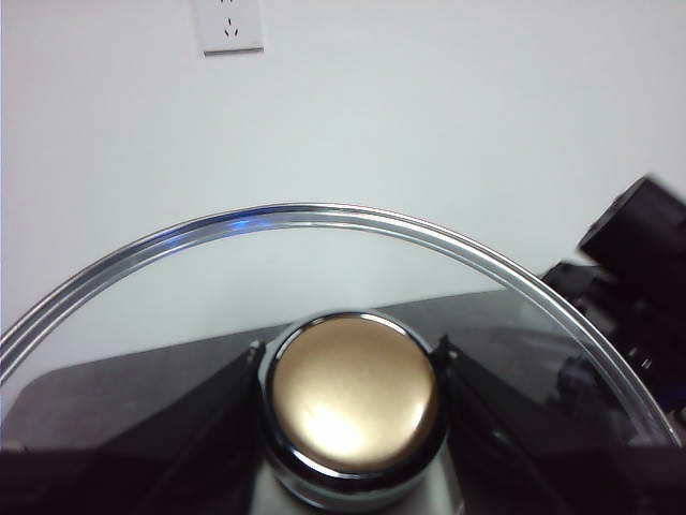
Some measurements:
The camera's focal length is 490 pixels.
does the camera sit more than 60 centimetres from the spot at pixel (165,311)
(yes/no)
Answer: yes
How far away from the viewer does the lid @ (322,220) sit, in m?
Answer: Roughly 0.23 metres from the viewpoint.
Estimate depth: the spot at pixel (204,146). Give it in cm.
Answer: 71 centimetres.
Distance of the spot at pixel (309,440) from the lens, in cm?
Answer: It's roughly 10 centimetres from the lens.
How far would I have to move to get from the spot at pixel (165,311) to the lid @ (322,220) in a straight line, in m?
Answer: My estimate is 0.56 metres.
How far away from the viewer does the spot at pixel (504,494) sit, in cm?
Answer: It's about 8 centimetres away.
